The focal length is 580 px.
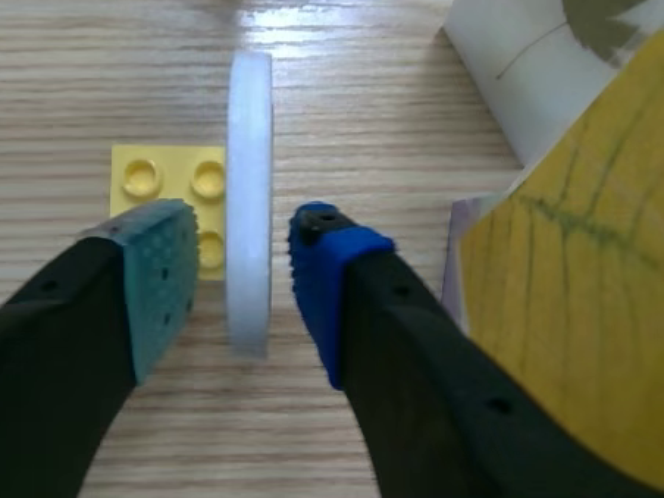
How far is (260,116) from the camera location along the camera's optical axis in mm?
99

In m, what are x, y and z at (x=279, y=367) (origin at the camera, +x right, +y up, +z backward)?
(-0.015, -0.033, -0.162)

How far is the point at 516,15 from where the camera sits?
0.136m

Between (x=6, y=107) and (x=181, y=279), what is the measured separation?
0.248 feet

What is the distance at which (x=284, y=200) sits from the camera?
0.531 ft

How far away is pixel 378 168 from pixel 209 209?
5.1 centimetres

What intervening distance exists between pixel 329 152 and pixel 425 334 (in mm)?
97

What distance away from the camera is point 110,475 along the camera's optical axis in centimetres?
15.5

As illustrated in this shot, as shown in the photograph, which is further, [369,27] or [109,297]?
[369,27]

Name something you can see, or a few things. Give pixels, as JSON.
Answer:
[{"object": "white card", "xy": [251, 138]}]

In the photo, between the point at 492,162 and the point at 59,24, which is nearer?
the point at 59,24

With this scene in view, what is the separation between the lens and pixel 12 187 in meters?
0.148

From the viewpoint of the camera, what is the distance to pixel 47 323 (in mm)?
72

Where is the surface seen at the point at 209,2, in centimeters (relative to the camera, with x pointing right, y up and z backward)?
(-3.5, 7.0, -15.6)

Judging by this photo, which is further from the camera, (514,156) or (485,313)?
(514,156)

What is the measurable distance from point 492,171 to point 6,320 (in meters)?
0.140

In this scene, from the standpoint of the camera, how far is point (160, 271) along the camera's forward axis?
0.110m

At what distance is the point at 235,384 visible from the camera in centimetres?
16.0
